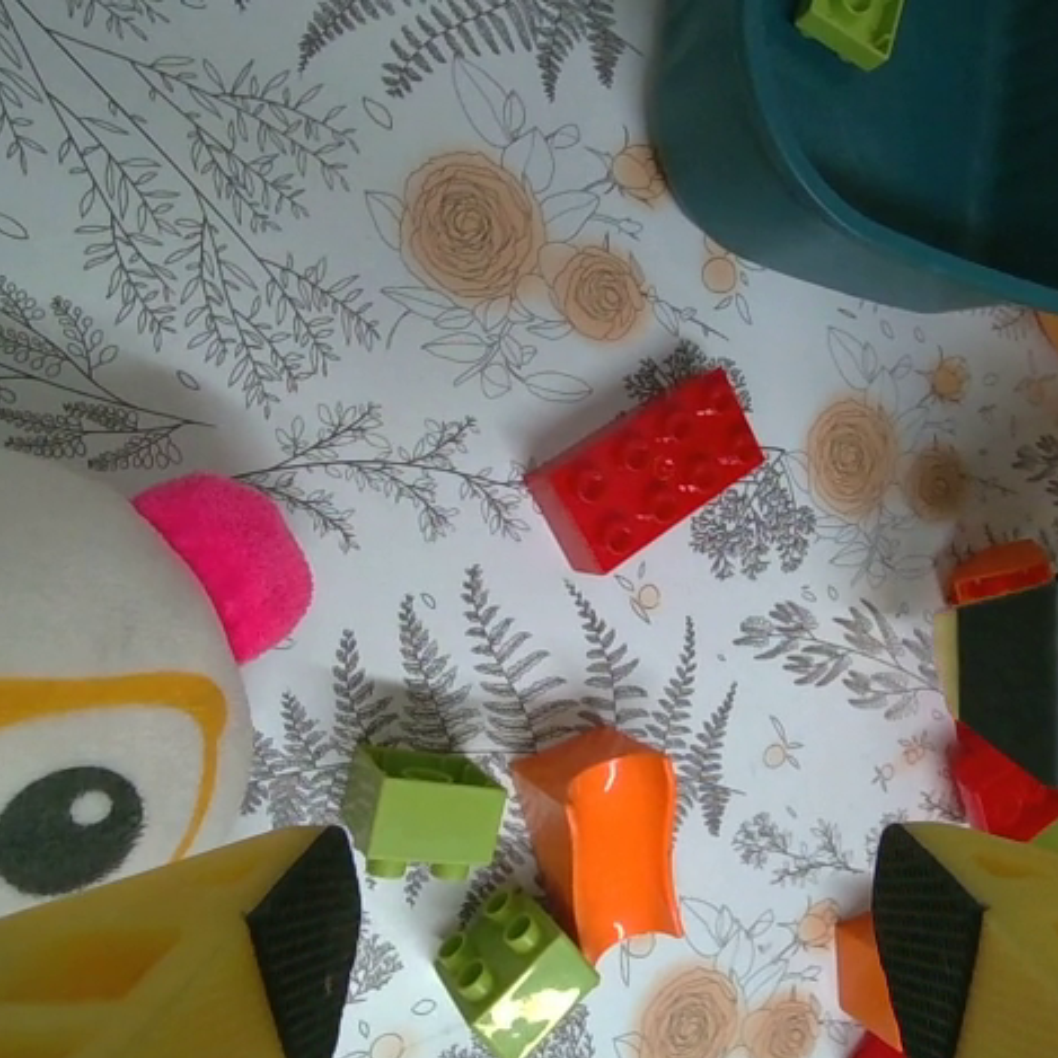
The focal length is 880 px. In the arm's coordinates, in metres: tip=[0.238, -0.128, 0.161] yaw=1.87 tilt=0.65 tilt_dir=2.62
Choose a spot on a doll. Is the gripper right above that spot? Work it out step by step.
Doll: pixel (7, 657)
Going straight down, the gripper lands at: (331, 666)
Offset right in the picture ≈ -0.061 m
Offset up in the picture ≈ 0.018 m
Picture right, in the arm's axes = (cos(yaw), sin(yaw)) = (cos(1.87), sin(1.87)) = (-0.295, 0.956)
Picture up, in the arm's axes = (-sin(yaw), cos(yaw)) = (-0.956, -0.295)
Move = offset right × picture right + offset up × picture up = -0.061 × (-0.295, 0.956) + 0.018 × (-0.956, -0.295) = (0.001, -0.064) m
New position = tip + move = (0.238, -0.128) + (0.001, -0.064) = (0.239, -0.192) m
Distance to move = √(0.001² + (-0.064)²) = 0.064 m
Lined up (within 0.02 m)? 0.064 ≥ 0.02, so no
